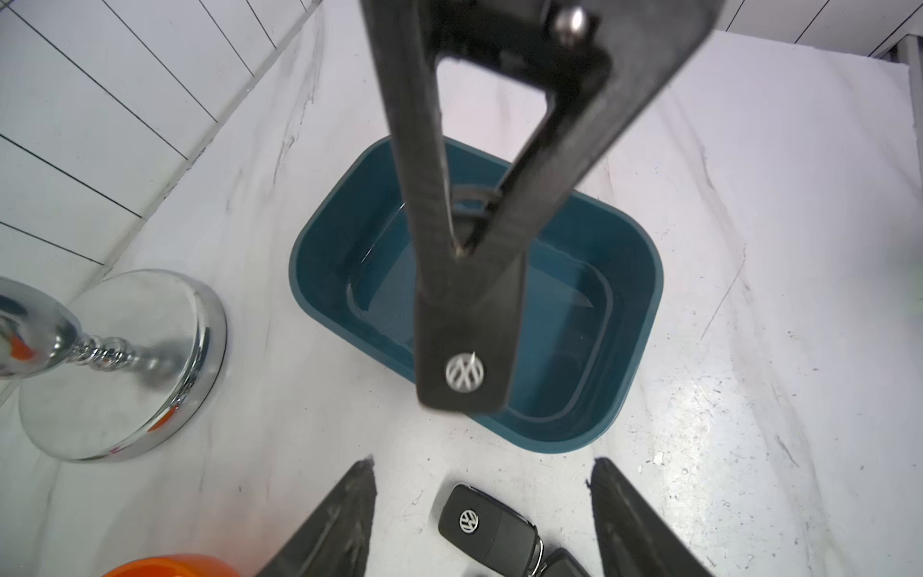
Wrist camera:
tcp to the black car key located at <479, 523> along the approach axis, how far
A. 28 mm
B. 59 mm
B
